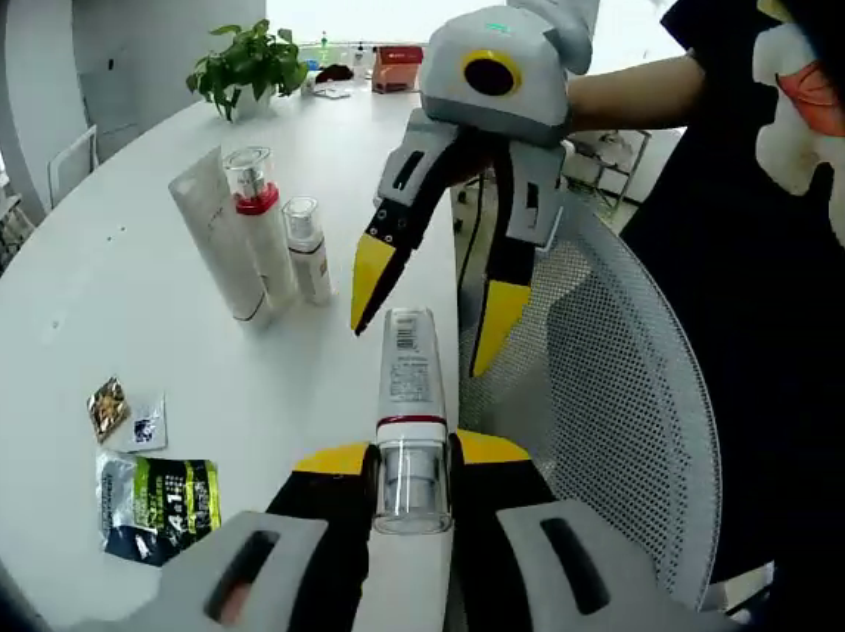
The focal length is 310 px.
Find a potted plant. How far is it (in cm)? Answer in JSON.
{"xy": [260, 59], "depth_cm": 63.9}
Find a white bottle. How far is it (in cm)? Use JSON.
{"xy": [305, 236], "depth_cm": 26.1}
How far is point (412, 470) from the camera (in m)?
0.092
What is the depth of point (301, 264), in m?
0.280
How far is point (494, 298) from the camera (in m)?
0.140
